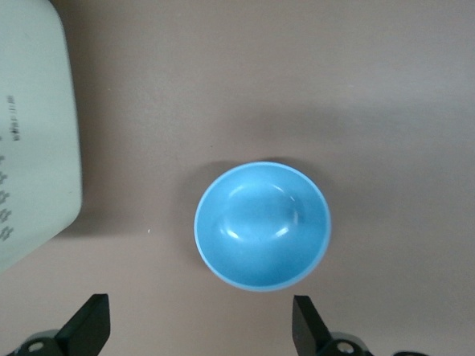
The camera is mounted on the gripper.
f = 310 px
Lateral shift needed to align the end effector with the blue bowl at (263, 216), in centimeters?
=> For the blue bowl at (263, 216): 5.8cm right.
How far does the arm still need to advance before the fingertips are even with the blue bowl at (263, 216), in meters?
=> It's 0.186m.
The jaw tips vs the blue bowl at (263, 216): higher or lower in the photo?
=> The jaw tips are lower in the photo.
